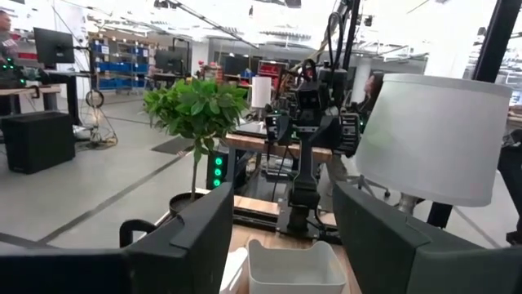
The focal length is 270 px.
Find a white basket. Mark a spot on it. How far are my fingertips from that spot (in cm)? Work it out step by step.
Where the fingertips would meet: at (287, 195), depth: about 11.0 cm
White basket: at (289, 270), depth: about 63.3 cm
Forward = object depth - fingertip depth = 63.3 - 11.0 = 52.3 cm
Right of the fingertips: about 5.3 cm
Down from the fingertips: about 27.2 cm
Total distance = sqrt(forward^2 + right^2 + down^2) = sqrt(52.3^2 + 5.3^2 + 27.2^2) = 59.2 cm
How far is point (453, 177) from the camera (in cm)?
44.3
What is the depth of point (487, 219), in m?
3.01
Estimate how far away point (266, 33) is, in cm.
523.2
